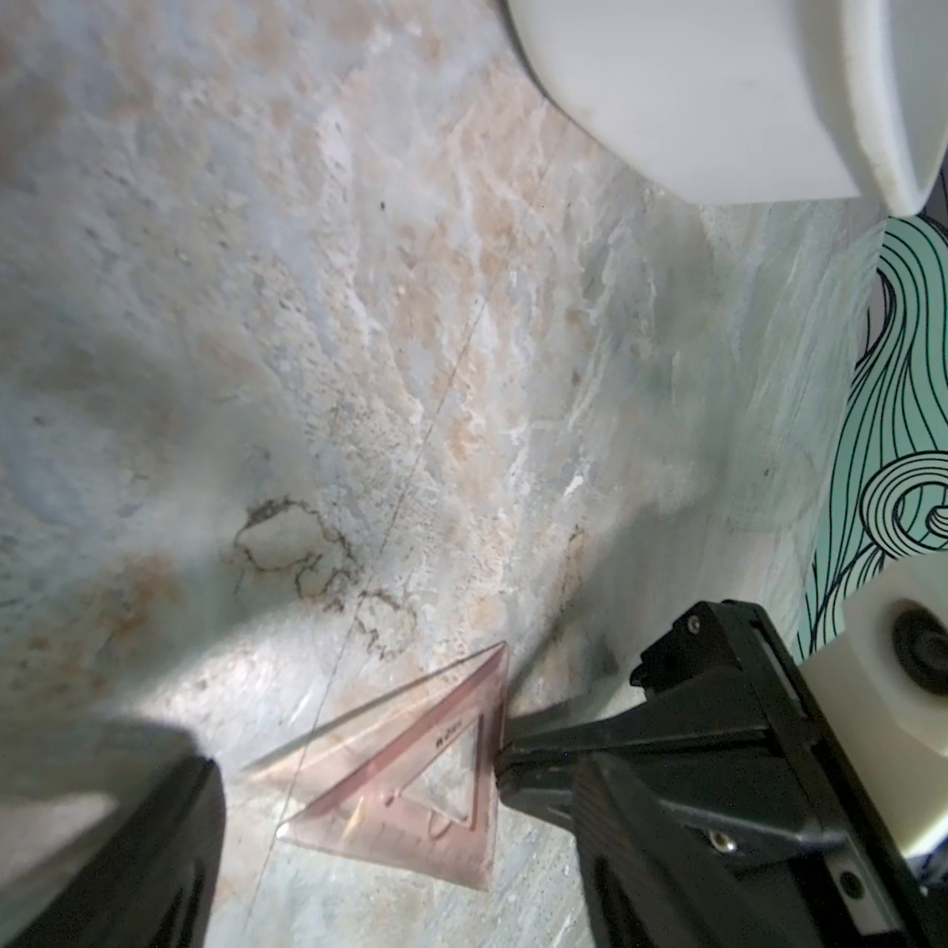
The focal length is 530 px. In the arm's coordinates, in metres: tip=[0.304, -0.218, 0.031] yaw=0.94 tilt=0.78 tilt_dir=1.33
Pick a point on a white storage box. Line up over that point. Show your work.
White storage box: pixel (716, 107)
Where the gripper would land: (313, 713)
Offset right in the picture ≈ 0.072 m
Offset up in the picture ≈ 0.117 m
Picture right, in the arm's axes = (cos(yaw), sin(yaw)) = (cos(0.94), sin(0.94)) = (0.590, 0.808)
Picture up, in the arm's axes = (-sin(yaw), cos(yaw)) = (-0.808, 0.590)
Move = offset right × picture right + offset up × picture up = 0.072 × (0.590, 0.808) + 0.117 × (-0.808, 0.590) = (-0.052, 0.127) m
New position = tip + move = (0.304, -0.218) + (-0.052, 0.127) = (0.252, -0.091) m
Distance to move = √((-0.052)² + 0.127²) = 0.137 m
Lined up before moving (within 0.02 m)? 0.137 ≥ 0.02, so no
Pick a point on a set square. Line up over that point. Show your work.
Set square: pixel (411, 788)
Where the gripper would land: (313, 713)
Offset right in the picture ≈ 0.032 m
Offset up in the picture ≈ -0.036 m
Picture right, in the arm's axes = (cos(yaw), sin(yaw)) = (cos(0.94), sin(0.94)) = (0.590, 0.808)
Picture up, in the arm's axes = (-sin(yaw), cos(yaw)) = (-0.808, 0.590)
Move = offset right × picture right + offset up × picture up = 0.032 × (0.590, 0.808) + (-0.036) × (-0.808, 0.590) = (0.048, 0.005) m
New position = tip + move = (0.304, -0.218) + (0.048, 0.005) = (0.352, -0.213) m
Distance to move = √(0.048² + 0.005²) = 0.048 m
Lined up before moving (within 0.02 m)? 0.048 ≥ 0.02, so no
